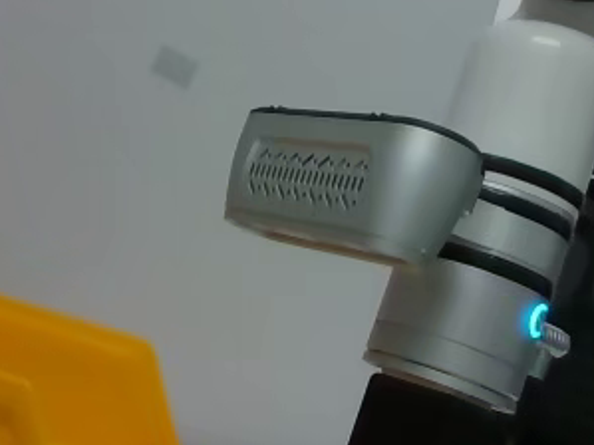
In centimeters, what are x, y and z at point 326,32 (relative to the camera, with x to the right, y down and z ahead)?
(2.0, -12.9, 82.4)

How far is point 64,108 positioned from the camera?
0.847 meters

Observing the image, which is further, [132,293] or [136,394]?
[132,293]

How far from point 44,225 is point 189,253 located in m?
0.108

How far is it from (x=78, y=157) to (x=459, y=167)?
477 mm

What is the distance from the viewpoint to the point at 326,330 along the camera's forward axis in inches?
32.96

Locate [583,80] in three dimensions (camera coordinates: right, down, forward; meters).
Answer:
(0.109, -0.055, 0.475)

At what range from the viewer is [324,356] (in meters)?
0.839

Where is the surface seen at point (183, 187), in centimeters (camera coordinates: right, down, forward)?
(-7.9, -2.4, 84.1)

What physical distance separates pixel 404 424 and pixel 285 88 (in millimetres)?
421

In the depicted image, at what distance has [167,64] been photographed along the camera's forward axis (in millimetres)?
837

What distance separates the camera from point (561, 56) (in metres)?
0.475

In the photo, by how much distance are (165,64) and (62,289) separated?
0.177 meters

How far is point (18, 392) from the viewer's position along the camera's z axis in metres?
0.437

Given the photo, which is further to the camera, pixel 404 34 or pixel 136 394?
pixel 404 34

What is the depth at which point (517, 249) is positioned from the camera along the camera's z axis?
45.1cm

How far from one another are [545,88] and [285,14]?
38.0 centimetres

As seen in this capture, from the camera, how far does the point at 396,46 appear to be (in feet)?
2.691

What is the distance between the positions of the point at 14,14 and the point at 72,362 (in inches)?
14.23

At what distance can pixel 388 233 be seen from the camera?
1.344 feet
